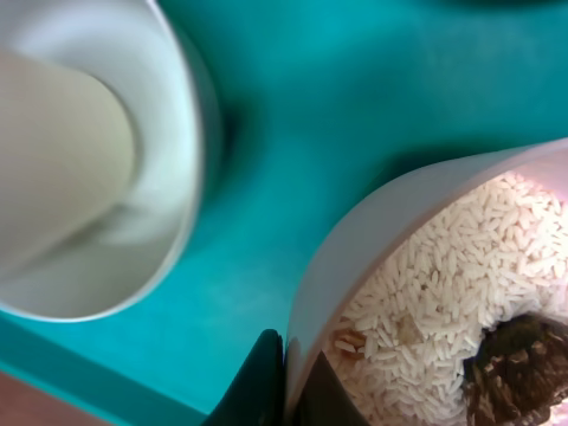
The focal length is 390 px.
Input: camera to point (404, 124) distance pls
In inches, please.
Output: I'd estimate 5.2in.
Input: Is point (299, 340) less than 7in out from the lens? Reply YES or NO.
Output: YES
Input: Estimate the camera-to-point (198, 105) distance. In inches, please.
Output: Roughly 5.4in from the viewpoint.
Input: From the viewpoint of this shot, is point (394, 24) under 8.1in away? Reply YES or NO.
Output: YES
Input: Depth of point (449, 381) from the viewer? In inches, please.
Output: Approximately 5.1in.
